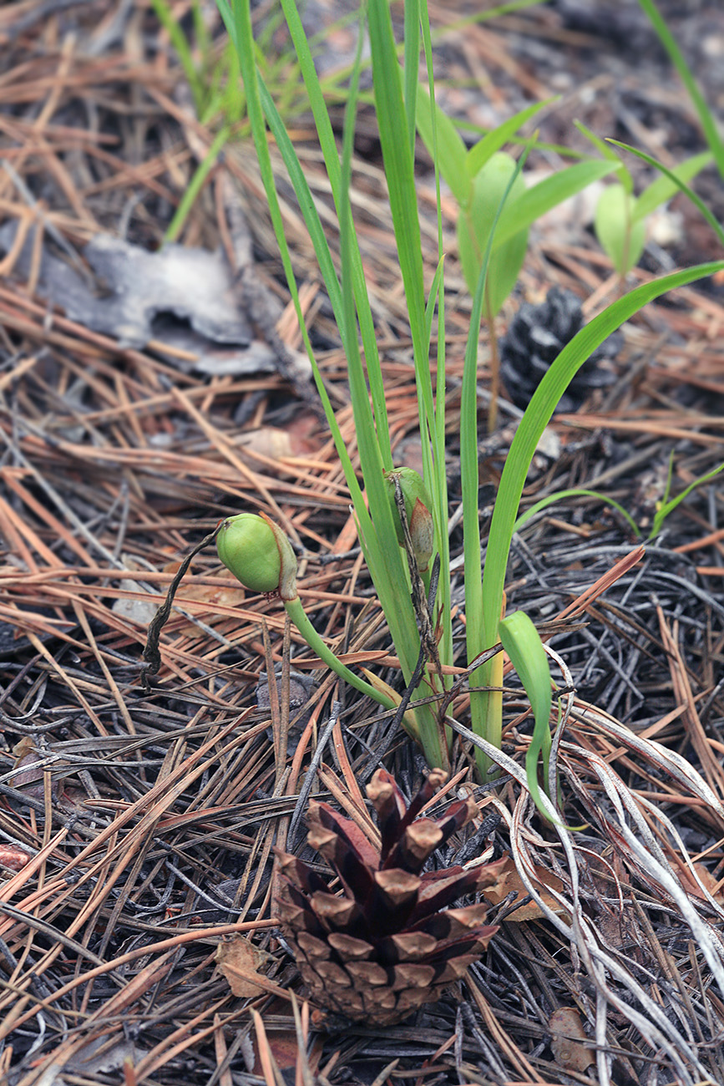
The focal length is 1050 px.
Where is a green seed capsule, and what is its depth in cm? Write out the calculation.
Position in the image: (412, 513)
Edges: (401, 468), (426, 569)
Size in pixels = √((426 - 401)² + (569 - 468)²) = 104 px
True size ≈ 2.1 cm
Depth = focal length × true size / size in pixels = 1050 × 2.1 / 104 = 21.2 cm
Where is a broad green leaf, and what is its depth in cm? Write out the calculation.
Position in the image: (483, 227)
Edges: (489, 316), (498, 151)
Size in pixels = √((498 - 489)² + (316 - 151)²) = 165 px
True size ≈ 4.6 cm
Depth = focal length × true size / size in pixels = 1050 × 4.6 / 165 = 29.3 cm
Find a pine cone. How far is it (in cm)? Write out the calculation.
Position in the image: (383, 908)
Edges: (357, 1021), (433, 769)
Size in pixels = √((433 - 357)² + (1021 - 769)²) = 263 px
True size ≈ 4.9 cm
Depth = focal length × true size / size in pixels = 1050 × 4.9 / 263 = 19.6 cm
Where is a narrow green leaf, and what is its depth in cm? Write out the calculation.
Position in the image: (535, 690)
Edges: (520, 611), (546, 818)
Size in pixels = √((546 - 520)² + (818 - 611)²) = 209 px
True size ≈ 3.8 cm
Depth = focal length × true size / size in pixels = 1050 × 3.8 / 209 = 19.1 cm
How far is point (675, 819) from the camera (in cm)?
25.1
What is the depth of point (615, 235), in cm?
33.2
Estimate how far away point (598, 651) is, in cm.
26.7
